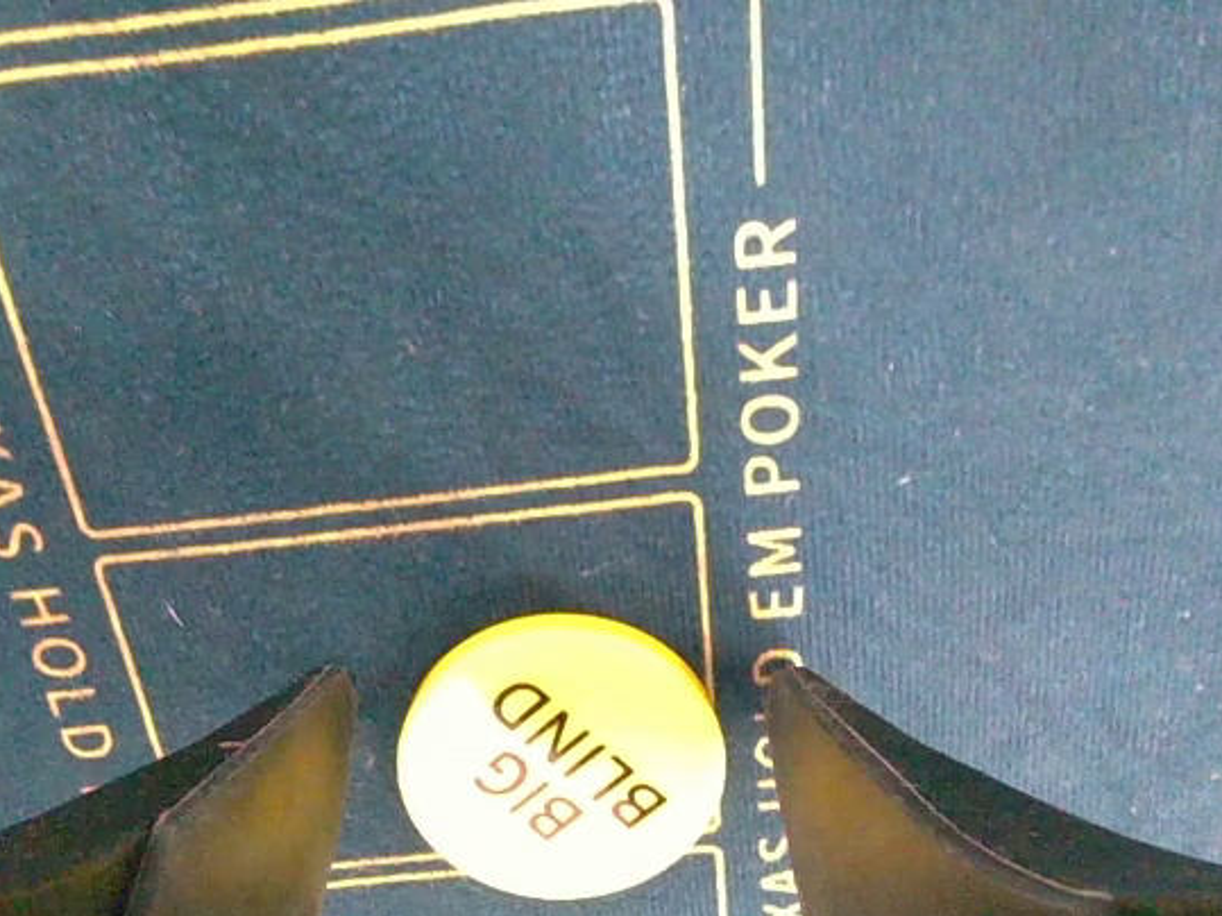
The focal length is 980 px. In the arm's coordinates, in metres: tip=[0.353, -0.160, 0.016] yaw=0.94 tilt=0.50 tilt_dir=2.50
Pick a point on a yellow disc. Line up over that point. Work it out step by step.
Yellow disc: at (558, 753)
Going straight down, the gripper lands at: (566, 677)
Offset right in the picture ≈ -0.001 m
Offset up in the picture ≈ -0.004 m
Picture right, in the arm's axes = (cos(yaw), sin(yaw)) = (cos(0.94), sin(0.94)) = (0.590, 0.808)
Picture up, in the arm's axes = (-sin(yaw), cos(yaw)) = (-0.808, 0.590)
Move = offset right · picture right + offset up · picture up = -0.001 · (0.590, 0.808) + (-0.004) · (-0.808, 0.590) = (0.003, -0.003) m
Goal = tip + move = (0.353, -0.160) + (0.003, -0.003) = (0.356, -0.163) m
Length of the move = √(0.003² + (-0.003)²) = 0.004 m
Already lined up (within 0.02 m)? 0.004 < 0.02, so yes
